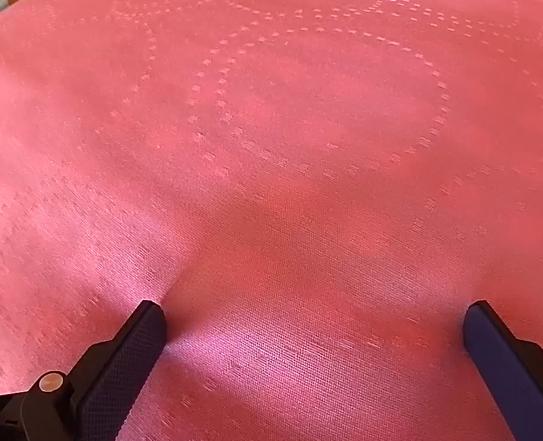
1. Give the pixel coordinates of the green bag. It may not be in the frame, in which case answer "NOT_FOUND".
NOT_FOUND
2. Determine the distance from the surface at [391, 219] to the pink dotted-circle bedspread located at [317, 143]. (Unit: centimetres)
It may not be in the frame, in which case answer "NOT_FOUND".
Approximately 4.1cm.
3. Next, the distance between the surface at [107, 114] and the surface at [144, 149]. (Unit: centimetres)
Approximately 3.7cm.
